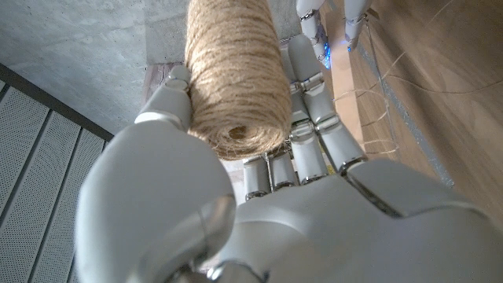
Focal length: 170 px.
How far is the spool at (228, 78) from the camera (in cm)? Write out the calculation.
Actual size ≈ 5.0 cm
Edge pixels: (190, 81), (285, 75)
Apparent size = √((285 - 190)² + (81 - 75)²) = 95 px
Depth = focal length · actual size / apparent size = 170 · 5.0 / 95 = 8.9 cm
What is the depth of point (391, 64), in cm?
37.7
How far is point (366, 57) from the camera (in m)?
0.45
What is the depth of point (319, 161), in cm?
10.4
